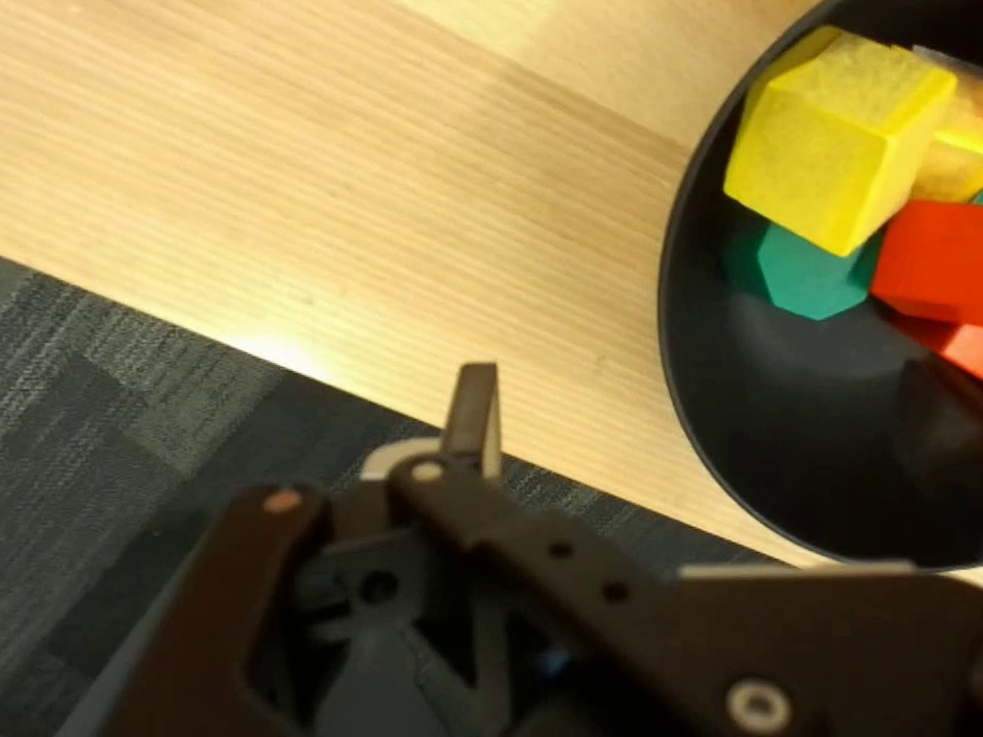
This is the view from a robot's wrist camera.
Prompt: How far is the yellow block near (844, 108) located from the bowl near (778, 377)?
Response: about 10.7 cm

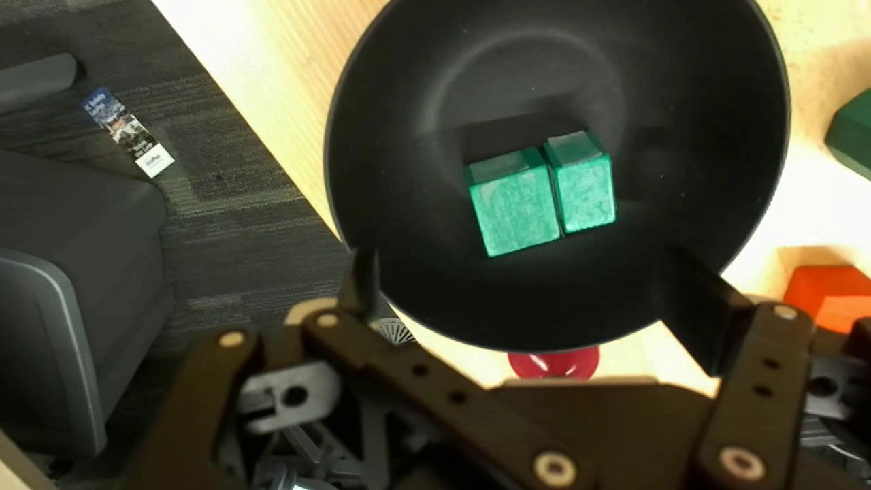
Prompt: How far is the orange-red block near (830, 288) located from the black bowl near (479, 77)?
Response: about 21.2 cm

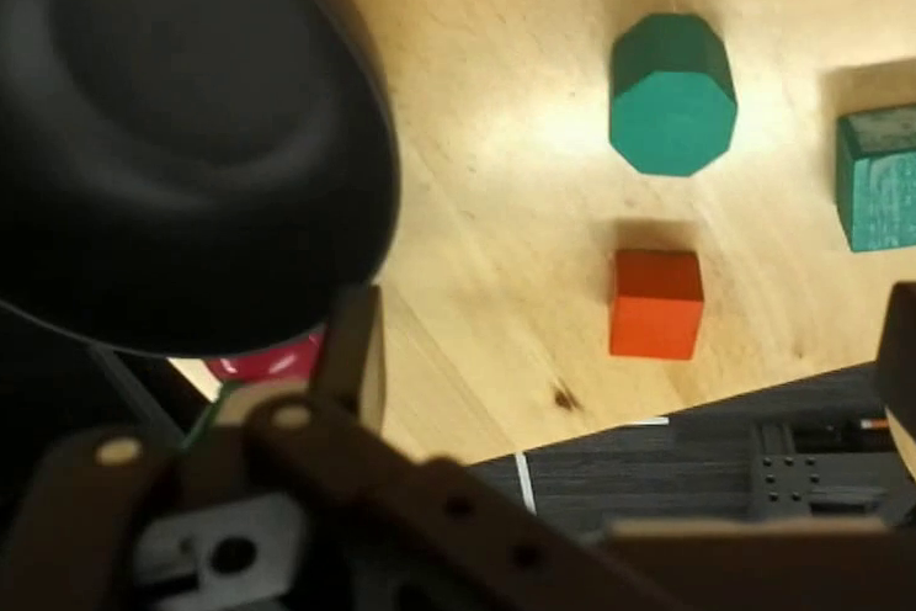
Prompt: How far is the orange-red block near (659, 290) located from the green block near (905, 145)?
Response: about 10.2 cm

